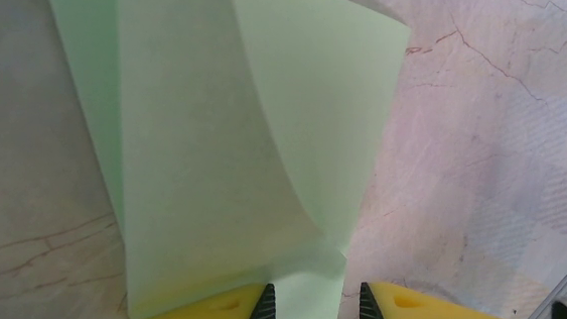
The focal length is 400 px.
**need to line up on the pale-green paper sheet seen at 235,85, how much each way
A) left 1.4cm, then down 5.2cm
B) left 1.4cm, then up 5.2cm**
B

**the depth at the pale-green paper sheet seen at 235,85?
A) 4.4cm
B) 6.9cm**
B

